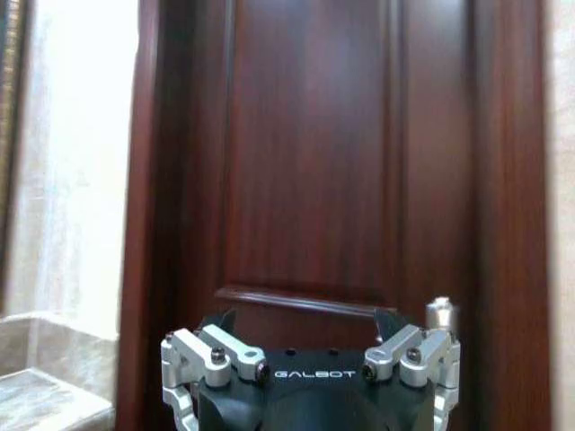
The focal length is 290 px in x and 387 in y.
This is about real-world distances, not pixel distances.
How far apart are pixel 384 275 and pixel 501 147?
0.24 meters

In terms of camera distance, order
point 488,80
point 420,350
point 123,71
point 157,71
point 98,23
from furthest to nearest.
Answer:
point 98,23
point 123,71
point 157,71
point 488,80
point 420,350

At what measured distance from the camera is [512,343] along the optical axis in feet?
1.23

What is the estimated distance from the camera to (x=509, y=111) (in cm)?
40.4

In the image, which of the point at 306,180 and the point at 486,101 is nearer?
the point at 486,101

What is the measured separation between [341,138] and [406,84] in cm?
14.4

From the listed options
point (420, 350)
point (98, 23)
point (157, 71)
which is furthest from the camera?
point (98, 23)

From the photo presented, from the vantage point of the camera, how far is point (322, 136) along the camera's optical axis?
0.63m

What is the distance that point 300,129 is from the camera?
65.3cm

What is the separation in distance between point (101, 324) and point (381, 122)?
0.76 metres

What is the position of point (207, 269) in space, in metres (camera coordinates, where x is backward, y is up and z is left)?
(-0.728, -0.096, 0.208)

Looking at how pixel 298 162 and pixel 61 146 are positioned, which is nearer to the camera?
pixel 298 162

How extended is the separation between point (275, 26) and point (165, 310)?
0.59m

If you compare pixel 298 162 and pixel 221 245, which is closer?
pixel 298 162

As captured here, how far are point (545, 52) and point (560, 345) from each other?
0.29 meters

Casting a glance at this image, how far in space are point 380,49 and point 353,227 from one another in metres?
0.28

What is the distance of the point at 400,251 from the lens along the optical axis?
544 mm

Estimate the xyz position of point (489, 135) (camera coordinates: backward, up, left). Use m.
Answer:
(-0.446, 0.096, -0.304)

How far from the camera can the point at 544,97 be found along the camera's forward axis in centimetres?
38.4

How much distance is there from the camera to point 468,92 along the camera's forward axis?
20.23 inches

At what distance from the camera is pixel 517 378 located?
368 mm

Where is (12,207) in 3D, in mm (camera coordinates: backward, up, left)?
(-800, 21, 770)

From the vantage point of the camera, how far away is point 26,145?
840 millimetres
